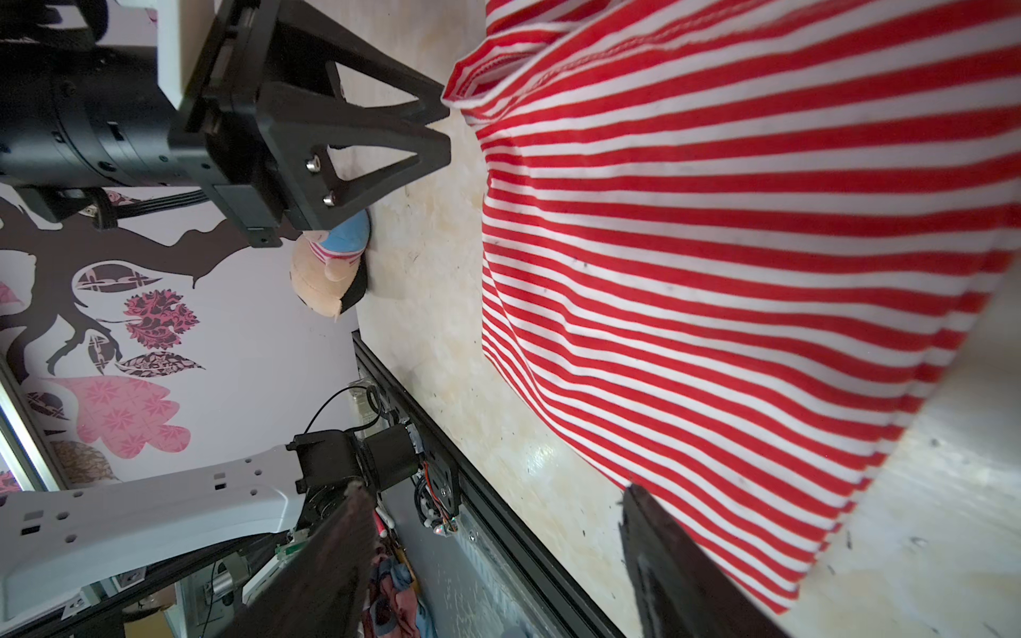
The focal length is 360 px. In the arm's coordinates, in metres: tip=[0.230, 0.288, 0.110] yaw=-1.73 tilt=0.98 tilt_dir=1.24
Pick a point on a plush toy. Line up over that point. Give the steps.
Plush toy: at (327, 260)
Where the gripper would land: (688, 403)
Offset right in the picture ≈ -0.428 m
Offset up in the picture ≈ -0.008 m (measured in the arm's xy plane; from this camera angle, the point appears above the landing spot)
Picture right, in the arm's axes = (cos(yaw), sin(yaw)) = (cos(-1.73), sin(-1.73)) = (-0.159, -0.987)
Picture up, in the arm's axes = (-sin(yaw), cos(yaw)) = (0.987, -0.159)
Move = offset right × picture right + offset up × picture up = -0.428 × (-0.159, -0.987) + (-0.008) × (0.987, -0.159) = (0.060, 0.424) m
Goal = tip + move = (0.230, 0.288) + (0.060, 0.424) = (0.290, 0.712) m
Distance to move = √(0.060² + 0.424²) = 0.428 m
Lined up already (within 0.02 m)? 0.428 ≥ 0.02, so no
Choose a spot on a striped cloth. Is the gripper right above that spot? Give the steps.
Striped cloth: at (753, 211)
Where the gripper would land: (688, 403)
Offset right in the picture ≈ 0.009 m
Offset up in the picture ≈ 0.070 m
Picture right, in the arm's axes = (cos(yaw), sin(yaw)) = (cos(-1.73), sin(-1.73)) = (-0.159, -0.987)
Picture up, in the arm's axes = (-sin(yaw), cos(yaw)) = (0.987, -0.159)
Move = offset right × picture right + offset up × picture up = 0.009 × (-0.159, -0.987) + 0.070 × (0.987, -0.159) = (0.068, -0.020) m
Goal = tip + move = (0.230, 0.288) + (0.068, -0.020) = (0.298, 0.268) m
Distance to move = √(0.068² + (-0.020)²) = 0.071 m
Lined up (within 0.02 m)? 0.071 ≥ 0.02, so no
